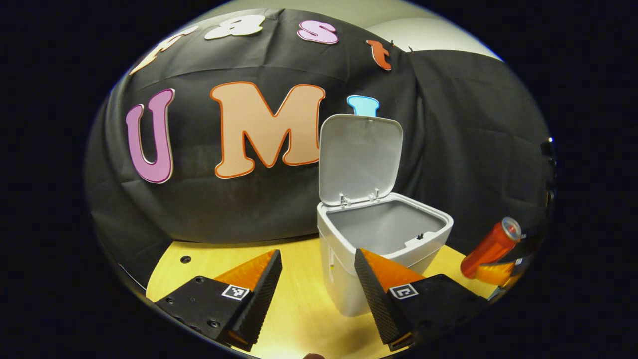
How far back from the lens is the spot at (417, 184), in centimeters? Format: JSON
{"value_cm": 60.7}

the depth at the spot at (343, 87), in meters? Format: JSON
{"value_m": 0.476}

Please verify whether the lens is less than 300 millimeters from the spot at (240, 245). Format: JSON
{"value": false}

